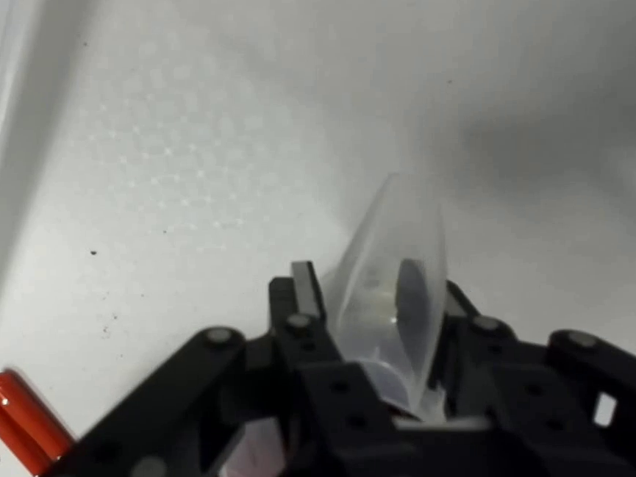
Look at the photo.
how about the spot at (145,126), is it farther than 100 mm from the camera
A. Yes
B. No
A. Yes
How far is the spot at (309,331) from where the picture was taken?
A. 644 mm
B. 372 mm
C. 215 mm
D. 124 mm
D. 124 mm
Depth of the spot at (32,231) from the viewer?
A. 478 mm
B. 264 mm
B. 264 mm
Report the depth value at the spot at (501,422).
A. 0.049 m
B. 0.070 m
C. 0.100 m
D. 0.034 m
C. 0.100 m
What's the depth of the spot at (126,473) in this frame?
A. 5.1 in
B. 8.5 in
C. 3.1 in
C. 3.1 in
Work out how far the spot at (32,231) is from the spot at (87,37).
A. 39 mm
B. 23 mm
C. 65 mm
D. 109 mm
D. 109 mm
